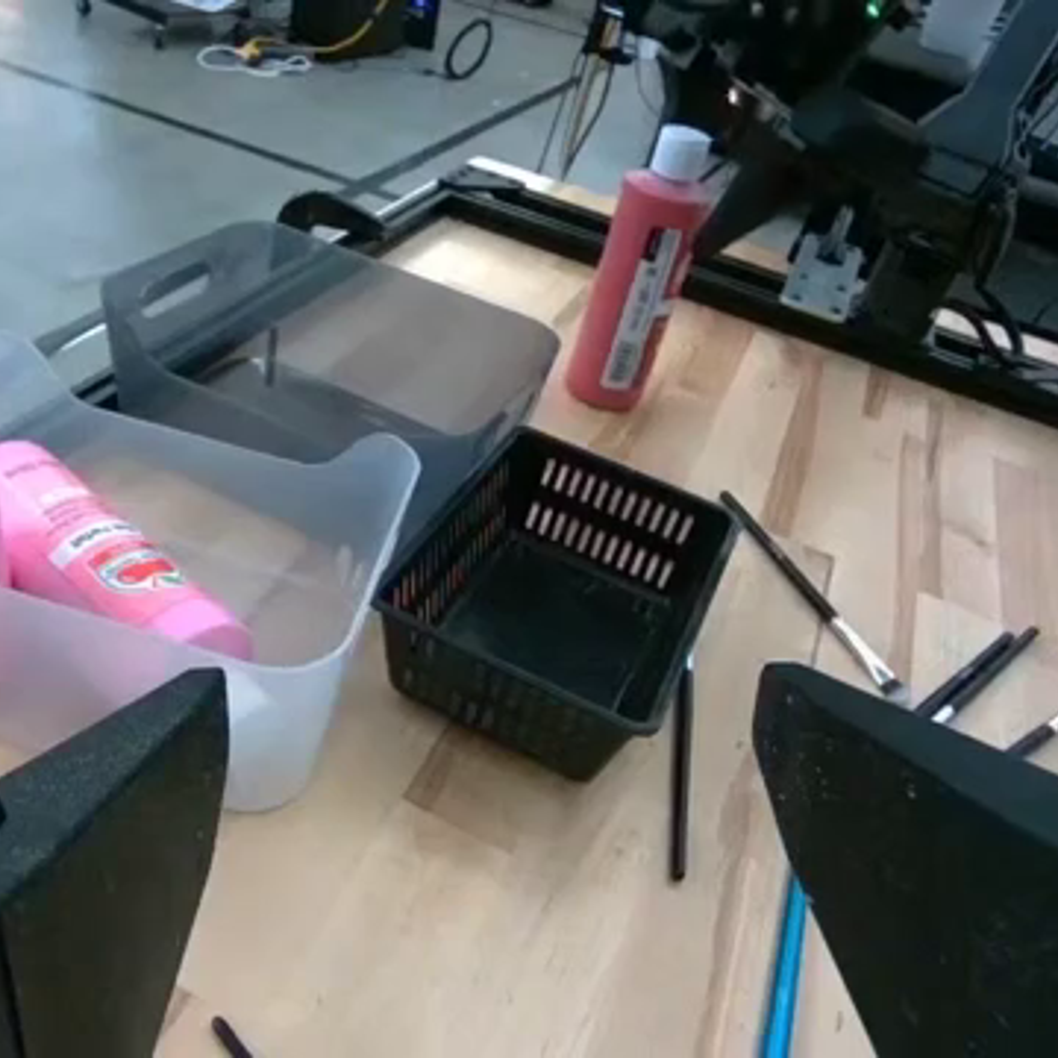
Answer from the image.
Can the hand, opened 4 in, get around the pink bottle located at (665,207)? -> yes
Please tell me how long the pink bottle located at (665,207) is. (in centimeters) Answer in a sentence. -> Measured along its longest side, the pink bottle located at (665,207) is about 16.4 cm.
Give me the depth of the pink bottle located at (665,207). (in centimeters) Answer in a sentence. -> The distance between the lens and the pink bottle located at (665,207) is 51.6 cm.
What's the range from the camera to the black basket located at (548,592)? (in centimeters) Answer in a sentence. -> The black basket located at (548,592) is at a depth of 44.7 cm.
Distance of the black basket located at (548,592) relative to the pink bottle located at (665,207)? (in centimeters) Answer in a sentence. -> A straight line from the pink bottle located at (665,207) to the black basket located at (548,592) would be 22.9 cm long.
